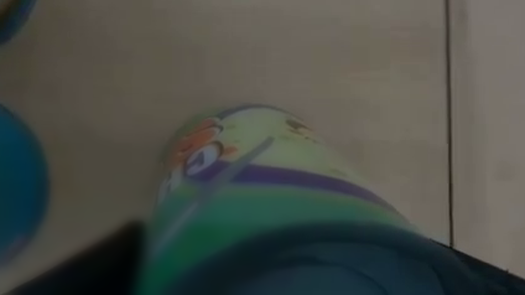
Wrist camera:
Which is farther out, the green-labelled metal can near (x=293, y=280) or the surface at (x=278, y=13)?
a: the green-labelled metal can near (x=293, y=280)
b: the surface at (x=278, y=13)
b: the surface at (x=278, y=13)
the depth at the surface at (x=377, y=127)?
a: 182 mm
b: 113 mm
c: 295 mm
a: 182 mm
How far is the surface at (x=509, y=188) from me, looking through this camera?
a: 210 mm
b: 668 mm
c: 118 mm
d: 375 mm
a: 210 mm
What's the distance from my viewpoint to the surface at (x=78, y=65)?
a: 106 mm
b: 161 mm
b: 161 mm
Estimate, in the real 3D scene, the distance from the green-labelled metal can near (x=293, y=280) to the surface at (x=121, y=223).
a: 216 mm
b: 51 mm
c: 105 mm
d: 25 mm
c: 105 mm
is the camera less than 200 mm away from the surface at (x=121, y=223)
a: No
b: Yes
b: Yes
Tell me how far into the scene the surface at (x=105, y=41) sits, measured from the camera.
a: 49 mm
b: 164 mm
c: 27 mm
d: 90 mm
b: 164 mm
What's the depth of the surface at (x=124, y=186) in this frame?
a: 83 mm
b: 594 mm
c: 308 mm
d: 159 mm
d: 159 mm
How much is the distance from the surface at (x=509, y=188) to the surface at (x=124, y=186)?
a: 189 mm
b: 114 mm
a: 189 mm
